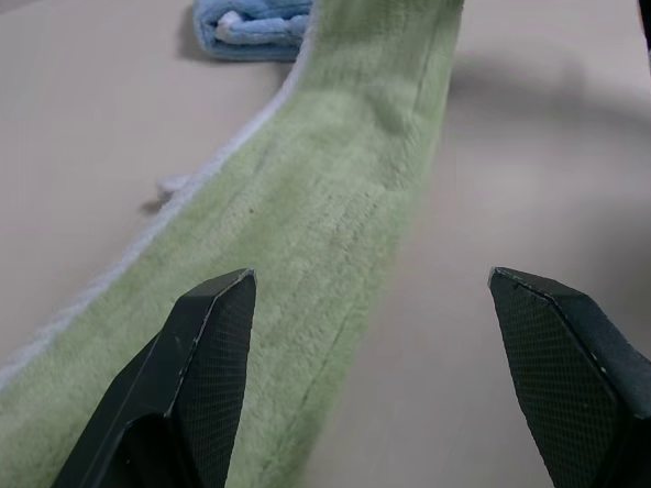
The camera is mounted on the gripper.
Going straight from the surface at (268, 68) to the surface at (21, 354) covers 0.263 m.
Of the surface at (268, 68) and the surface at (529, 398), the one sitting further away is the surface at (268, 68).
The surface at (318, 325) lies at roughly 0.172 m from the camera.
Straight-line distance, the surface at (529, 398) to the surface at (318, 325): 0.098 m.
